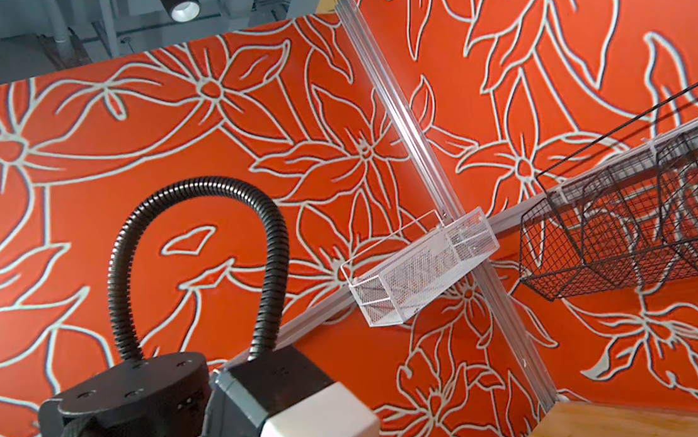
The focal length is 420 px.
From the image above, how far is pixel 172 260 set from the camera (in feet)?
2.40

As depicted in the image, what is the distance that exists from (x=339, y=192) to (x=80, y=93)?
17.00 inches

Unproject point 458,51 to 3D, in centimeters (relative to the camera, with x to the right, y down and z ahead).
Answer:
(20.0, -28.0, 75.1)

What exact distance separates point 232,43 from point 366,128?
0.29m

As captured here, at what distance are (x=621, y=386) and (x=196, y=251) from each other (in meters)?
0.79

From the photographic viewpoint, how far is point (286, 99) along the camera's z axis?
87.3 cm

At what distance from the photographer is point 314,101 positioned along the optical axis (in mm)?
893

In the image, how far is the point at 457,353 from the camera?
0.85 metres

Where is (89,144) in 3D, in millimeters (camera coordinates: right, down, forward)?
(-390, -104, 740)

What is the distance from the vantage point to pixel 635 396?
2.249 ft

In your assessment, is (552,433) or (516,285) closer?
(552,433)

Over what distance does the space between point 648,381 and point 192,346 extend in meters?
0.77

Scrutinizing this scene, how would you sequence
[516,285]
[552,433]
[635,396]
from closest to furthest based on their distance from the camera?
[635,396] < [552,433] < [516,285]

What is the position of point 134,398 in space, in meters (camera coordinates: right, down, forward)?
(-0.091, 0.074, 0.200)

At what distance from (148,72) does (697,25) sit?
813 mm

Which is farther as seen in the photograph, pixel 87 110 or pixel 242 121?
pixel 242 121

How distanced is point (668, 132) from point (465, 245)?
351 millimetres

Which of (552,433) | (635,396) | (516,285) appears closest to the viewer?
(635,396)

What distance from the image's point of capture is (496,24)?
2.166ft

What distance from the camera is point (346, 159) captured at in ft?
2.90

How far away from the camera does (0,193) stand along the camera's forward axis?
687mm

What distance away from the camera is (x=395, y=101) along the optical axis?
93.8 cm
